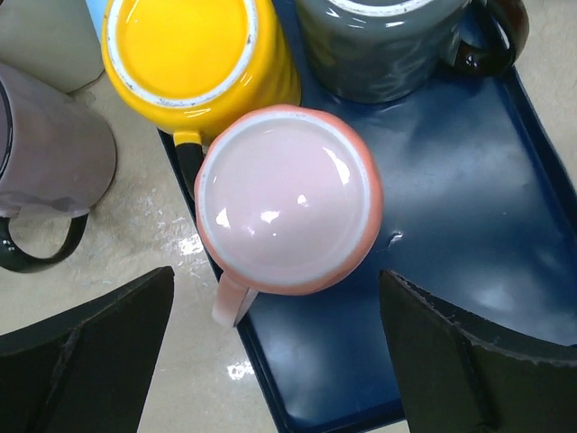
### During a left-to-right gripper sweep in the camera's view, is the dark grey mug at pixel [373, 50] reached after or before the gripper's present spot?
After.

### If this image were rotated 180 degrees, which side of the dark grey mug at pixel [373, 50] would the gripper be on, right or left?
Right.

